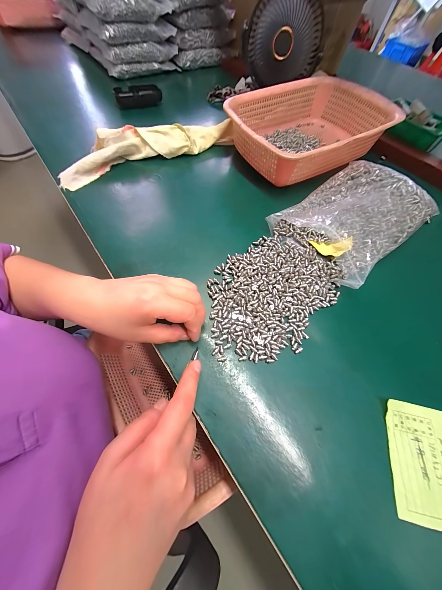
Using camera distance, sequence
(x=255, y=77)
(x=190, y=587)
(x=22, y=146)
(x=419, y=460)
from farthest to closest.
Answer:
1. (x=22, y=146)
2. (x=255, y=77)
3. (x=190, y=587)
4. (x=419, y=460)

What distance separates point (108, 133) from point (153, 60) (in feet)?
1.480

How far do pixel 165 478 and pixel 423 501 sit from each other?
0.766 ft

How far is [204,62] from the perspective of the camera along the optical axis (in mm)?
624

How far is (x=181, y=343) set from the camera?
228mm

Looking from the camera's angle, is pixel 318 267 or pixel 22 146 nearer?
pixel 318 267

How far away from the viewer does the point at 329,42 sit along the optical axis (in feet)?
1.813

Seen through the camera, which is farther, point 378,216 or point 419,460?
point 378,216

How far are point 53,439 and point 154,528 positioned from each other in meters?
0.107

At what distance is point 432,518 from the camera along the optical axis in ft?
0.562

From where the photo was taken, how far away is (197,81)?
636 millimetres

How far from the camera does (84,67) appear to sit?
2.295 ft

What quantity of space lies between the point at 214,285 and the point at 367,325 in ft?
0.681

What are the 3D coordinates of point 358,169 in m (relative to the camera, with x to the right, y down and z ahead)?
(0.236, -0.214, 0.333)

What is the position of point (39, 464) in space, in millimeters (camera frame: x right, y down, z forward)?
(-138, 129, 148)

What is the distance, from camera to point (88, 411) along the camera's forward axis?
0.193 metres

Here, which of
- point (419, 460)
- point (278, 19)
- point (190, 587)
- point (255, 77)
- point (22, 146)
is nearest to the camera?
point (419, 460)

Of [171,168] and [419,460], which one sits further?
[171,168]

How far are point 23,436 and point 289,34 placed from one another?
71.7 centimetres

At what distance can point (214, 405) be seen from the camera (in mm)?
203

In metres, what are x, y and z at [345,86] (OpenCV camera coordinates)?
(0.262, -0.437, 0.408)

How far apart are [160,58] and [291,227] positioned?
2.306 feet

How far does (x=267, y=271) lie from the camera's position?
275mm
